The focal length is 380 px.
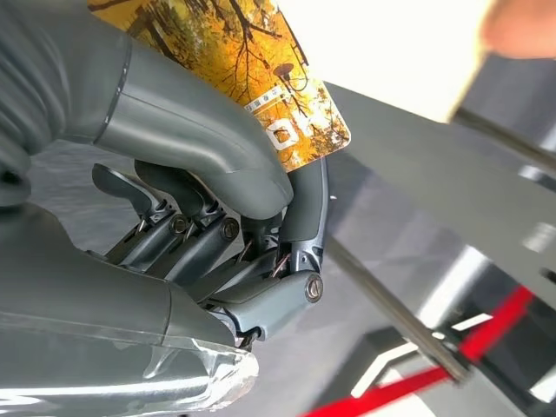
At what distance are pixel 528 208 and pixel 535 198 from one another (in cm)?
2.5

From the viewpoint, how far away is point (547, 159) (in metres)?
1.072

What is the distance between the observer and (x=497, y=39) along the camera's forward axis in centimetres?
42.6

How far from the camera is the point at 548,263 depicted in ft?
2.455

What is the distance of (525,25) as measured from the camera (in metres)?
0.393

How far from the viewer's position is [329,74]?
0.358 m

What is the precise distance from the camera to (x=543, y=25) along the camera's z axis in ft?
1.255

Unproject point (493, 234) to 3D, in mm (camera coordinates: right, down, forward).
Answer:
(494, 59, 838)

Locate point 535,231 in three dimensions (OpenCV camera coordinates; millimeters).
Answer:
(553, 49, 781)

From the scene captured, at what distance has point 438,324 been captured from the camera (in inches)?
125.55

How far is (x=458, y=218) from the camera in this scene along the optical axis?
2.965 feet

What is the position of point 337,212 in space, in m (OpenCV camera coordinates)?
(0.282, 0.019, 1.763)

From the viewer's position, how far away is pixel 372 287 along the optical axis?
1.279m
